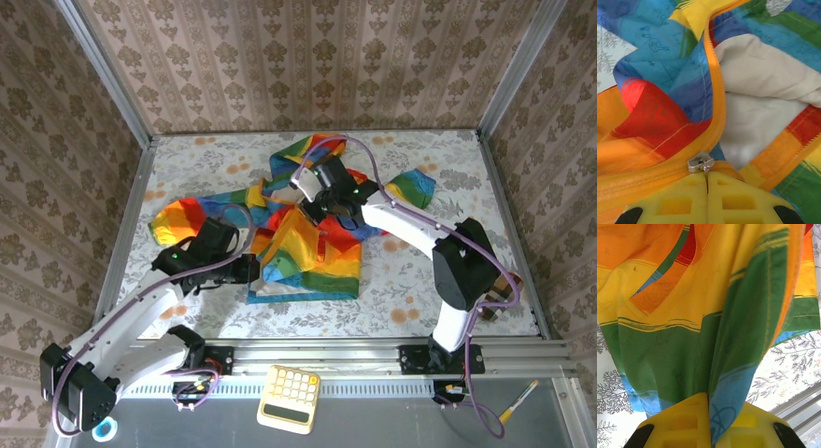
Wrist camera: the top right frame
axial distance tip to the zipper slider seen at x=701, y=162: 8mm
